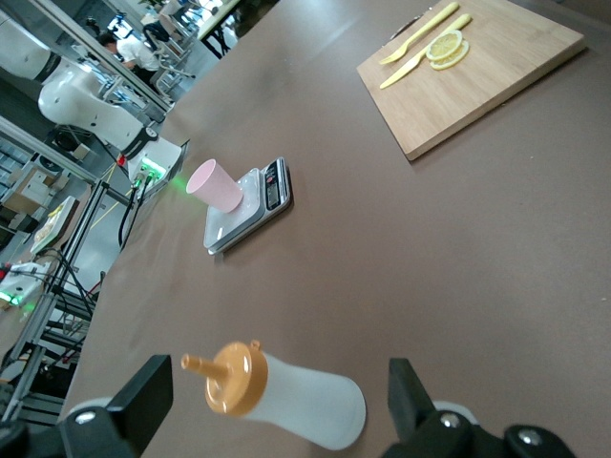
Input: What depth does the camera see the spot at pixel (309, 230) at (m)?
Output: 0.587 m
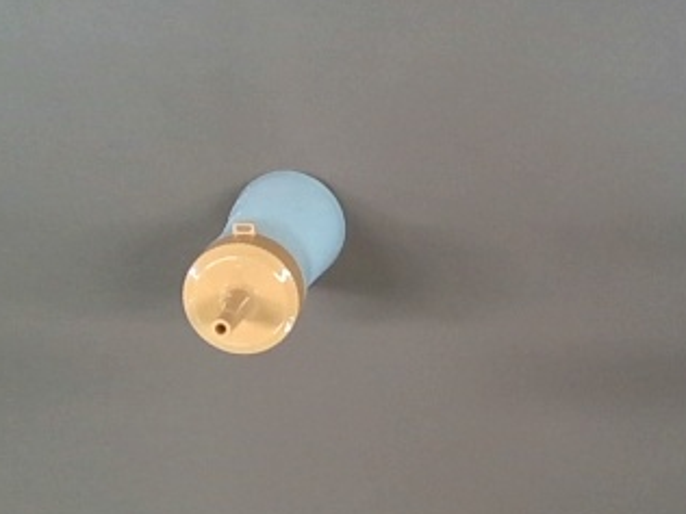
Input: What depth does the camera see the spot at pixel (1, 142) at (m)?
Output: 0.539 m
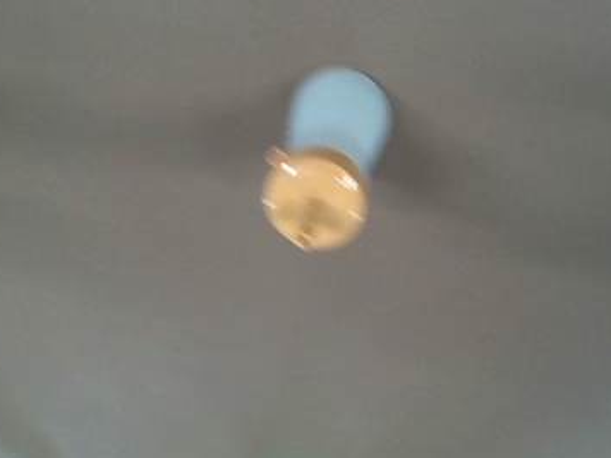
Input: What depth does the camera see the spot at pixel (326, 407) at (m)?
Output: 0.629 m
